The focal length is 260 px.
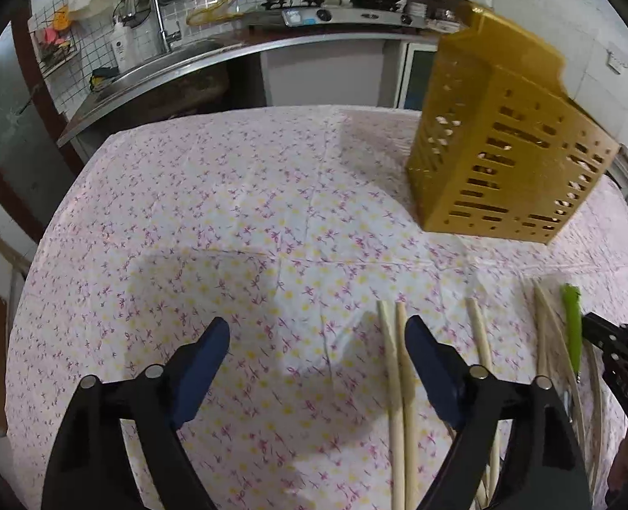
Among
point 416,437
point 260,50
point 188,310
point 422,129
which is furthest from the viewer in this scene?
point 260,50

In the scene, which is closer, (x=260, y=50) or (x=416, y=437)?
(x=416, y=437)

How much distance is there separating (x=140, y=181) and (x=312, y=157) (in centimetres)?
17.4

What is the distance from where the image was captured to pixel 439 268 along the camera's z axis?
0.158m

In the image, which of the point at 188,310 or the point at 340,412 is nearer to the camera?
the point at 340,412

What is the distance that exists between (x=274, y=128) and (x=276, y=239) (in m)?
0.145

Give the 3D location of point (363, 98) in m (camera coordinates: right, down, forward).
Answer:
(0.214, -0.676, 0.952)

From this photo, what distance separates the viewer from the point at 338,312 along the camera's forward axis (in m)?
0.144

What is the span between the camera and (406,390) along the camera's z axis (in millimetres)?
120

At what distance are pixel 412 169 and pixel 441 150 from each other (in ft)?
0.183

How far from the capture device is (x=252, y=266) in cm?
16.0

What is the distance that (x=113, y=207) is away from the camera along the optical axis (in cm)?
19.0

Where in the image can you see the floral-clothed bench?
(241, 221)

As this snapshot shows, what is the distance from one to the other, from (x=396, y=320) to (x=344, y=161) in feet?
0.459

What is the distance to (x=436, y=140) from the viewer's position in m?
0.147

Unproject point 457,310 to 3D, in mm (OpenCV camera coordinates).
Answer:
(91, 35, 143)

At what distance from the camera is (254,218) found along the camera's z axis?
0.180 meters

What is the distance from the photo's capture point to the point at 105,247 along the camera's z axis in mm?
166
